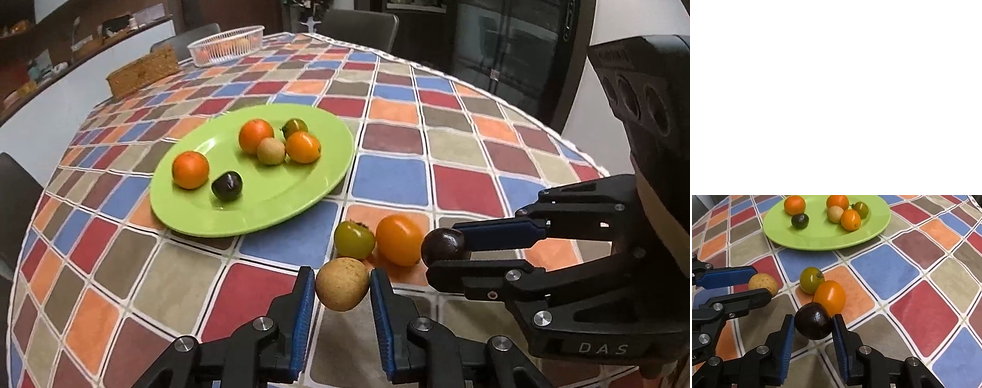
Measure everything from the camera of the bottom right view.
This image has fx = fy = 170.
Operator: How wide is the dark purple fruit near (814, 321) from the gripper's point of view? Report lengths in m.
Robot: I'd estimate 0.025 metres.
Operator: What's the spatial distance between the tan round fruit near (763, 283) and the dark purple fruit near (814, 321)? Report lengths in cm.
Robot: Around 5.7 centimetres, point to point.
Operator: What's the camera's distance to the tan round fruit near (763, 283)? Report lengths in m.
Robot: I'd say 0.138 metres.
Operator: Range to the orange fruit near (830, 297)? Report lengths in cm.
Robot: About 14.3 centimetres from the camera.
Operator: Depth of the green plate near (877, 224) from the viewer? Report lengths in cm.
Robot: Its depth is about 21.9 centimetres.
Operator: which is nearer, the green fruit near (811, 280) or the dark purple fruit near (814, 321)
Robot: The dark purple fruit, by the look of it.
